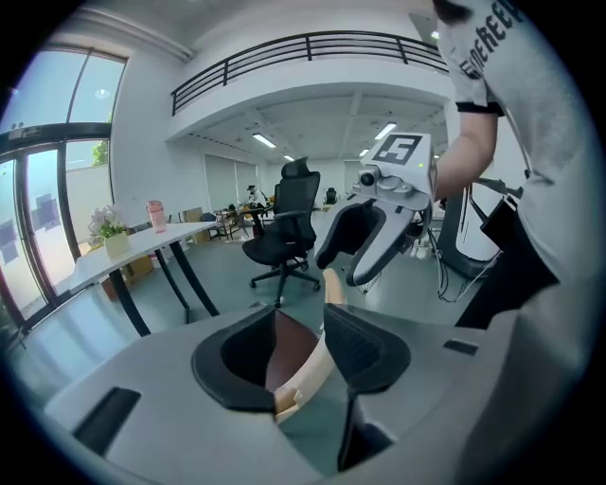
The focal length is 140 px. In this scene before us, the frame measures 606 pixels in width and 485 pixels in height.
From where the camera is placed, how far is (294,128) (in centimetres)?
334.4

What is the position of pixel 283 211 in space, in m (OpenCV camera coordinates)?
(-0.164, -0.266, 1.420)

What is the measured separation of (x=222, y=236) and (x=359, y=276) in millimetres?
4347

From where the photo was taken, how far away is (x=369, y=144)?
425.8 centimetres

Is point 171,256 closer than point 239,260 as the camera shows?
No

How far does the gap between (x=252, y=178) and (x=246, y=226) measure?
2.615 m

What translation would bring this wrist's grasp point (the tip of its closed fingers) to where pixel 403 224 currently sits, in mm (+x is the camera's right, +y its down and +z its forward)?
(95, -66, 13)

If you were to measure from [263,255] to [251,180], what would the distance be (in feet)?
18.590

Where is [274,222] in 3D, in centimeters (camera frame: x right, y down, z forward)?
(-36.3, -22.4, 198.6)

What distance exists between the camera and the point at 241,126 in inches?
112.25

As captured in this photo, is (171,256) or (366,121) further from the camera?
(366,121)

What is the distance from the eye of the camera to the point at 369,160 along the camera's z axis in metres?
0.166

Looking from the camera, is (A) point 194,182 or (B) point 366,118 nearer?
(B) point 366,118

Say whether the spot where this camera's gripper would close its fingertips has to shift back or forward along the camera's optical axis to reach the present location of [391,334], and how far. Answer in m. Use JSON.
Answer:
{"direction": "back", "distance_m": 0.057}

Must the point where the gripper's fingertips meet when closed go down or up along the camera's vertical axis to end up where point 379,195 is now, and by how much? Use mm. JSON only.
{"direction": "up", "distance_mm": 107}

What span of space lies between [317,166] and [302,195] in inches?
192.68

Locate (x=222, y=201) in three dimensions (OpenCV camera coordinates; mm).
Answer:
(-2568, -1228, 4361)

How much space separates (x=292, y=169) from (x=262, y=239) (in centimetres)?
73.9

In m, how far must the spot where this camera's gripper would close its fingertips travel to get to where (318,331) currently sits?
0.961

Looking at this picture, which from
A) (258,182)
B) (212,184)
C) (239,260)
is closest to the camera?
(239,260)

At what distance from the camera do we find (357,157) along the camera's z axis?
4.843m

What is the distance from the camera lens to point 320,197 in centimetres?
568.2

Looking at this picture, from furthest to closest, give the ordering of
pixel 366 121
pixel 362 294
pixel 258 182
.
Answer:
pixel 258 182
pixel 366 121
pixel 362 294

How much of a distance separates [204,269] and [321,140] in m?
4.942

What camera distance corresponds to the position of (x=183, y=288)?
137.2 centimetres

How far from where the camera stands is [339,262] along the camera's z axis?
171.7 centimetres

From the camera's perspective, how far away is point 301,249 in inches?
42.14
